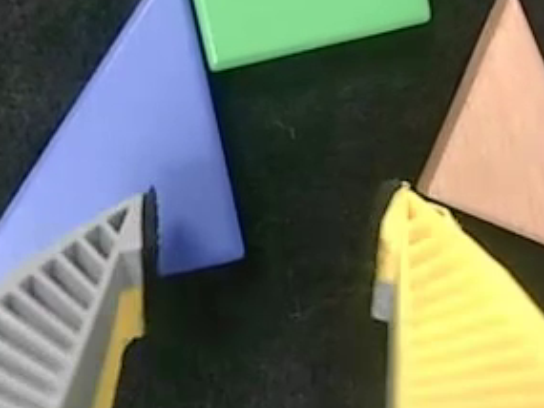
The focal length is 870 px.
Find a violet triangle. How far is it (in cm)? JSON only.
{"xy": [132, 159], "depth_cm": 13.1}
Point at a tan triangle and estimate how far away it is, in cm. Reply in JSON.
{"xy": [516, 149], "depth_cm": 13.5}
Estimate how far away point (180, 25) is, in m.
0.13
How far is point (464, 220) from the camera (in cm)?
14.1
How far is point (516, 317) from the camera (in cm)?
10.0
